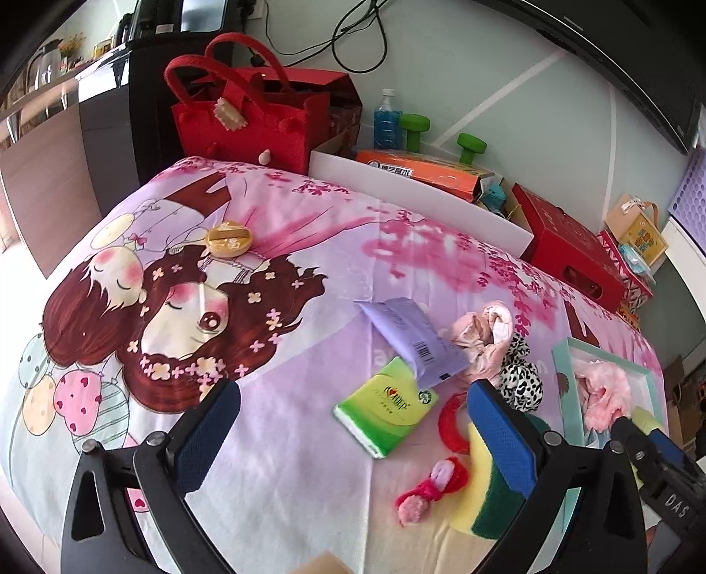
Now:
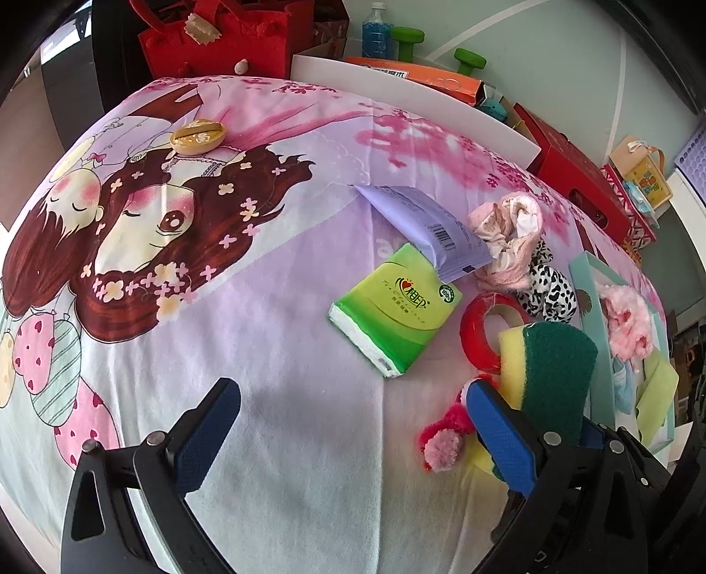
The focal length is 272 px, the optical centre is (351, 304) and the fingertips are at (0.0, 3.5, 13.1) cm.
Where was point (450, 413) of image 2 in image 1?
[421, 485]
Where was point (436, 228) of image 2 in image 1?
[419, 345]
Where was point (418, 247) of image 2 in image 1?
[404, 360]
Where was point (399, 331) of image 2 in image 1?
[384, 427]
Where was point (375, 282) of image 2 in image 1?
[368, 390]
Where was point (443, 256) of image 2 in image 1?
[422, 369]
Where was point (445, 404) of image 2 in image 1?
[421, 477]
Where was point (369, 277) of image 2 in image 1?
[364, 386]
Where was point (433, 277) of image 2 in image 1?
[414, 385]
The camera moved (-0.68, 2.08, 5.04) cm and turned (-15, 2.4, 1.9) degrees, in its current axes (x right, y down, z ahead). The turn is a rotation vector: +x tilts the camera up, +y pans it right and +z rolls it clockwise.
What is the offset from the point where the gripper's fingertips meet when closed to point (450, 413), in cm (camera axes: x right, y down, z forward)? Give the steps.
Same point in image 1: (421, 485)
Lens distortion: too large to triangulate
Depth ≈ 12.3 cm
Right of the camera ≈ 5.0 cm
Down from the camera ≈ 5.5 cm
From the fingertips = (right, down, depth) - fingertips = (5.0, 5.5, 12.3) - (0.0, 3.5, 13.1) = (5.0, 2.0, -0.8) cm
If I closed now, would that point be between the fingertips? maybe
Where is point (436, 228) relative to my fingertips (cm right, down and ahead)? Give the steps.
Same point in image 1: (419, 345)
Lens distortion: too large to triangulate
Depth ≈ 14.6 cm
Right of the camera ≈ 4.8 cm
Down from the camera ≈ -4.4 cm
From the fingertips = (right, down, depth) - fingertips = (4.8, -4.4, 14.6) - (0.0, 3.5, 13.1) = (4.8, -7.9, 1.5) cm
If I closed now, would that point be between the fingertips? no
